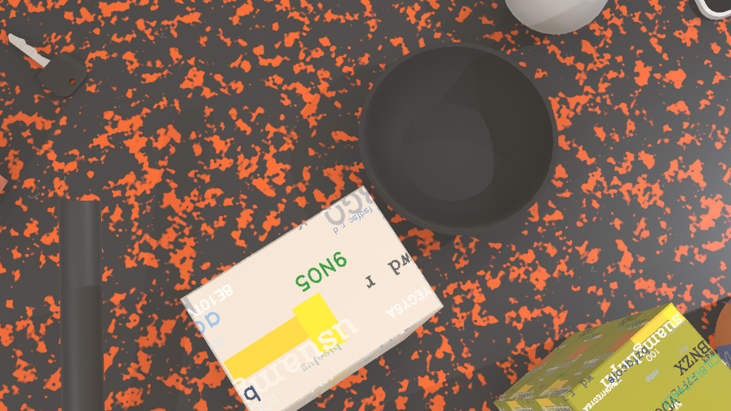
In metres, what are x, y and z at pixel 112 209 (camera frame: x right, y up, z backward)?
(-0.150, -0.002, -0.569)

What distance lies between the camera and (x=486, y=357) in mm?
563

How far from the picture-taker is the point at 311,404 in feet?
1.809

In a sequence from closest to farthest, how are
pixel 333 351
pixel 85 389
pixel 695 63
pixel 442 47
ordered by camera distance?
pixel 333 351 < pixel 85 389 < pixel 442 47 < pixel 695 63

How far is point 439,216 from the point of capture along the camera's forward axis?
56.4cm

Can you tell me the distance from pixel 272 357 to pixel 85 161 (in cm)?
24.8

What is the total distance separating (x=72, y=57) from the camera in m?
0.585

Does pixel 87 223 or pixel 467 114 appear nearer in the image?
pixel 87 223

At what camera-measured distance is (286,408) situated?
0.380 m

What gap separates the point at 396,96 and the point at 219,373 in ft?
0.636

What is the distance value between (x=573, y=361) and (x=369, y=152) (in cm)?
17.1

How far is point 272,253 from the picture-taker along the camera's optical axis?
392 mm

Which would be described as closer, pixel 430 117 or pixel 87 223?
pixel 87 223

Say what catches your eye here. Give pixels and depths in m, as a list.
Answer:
- key (55, 69): 0.583 m
- box (312, 306): 0.389 m

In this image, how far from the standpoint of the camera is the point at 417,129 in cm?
58.6

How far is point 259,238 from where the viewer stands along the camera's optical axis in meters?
0.570

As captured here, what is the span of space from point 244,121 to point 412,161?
10.6 cm

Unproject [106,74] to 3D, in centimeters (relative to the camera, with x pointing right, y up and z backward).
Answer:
(-15.9, 8.0, -58.7)
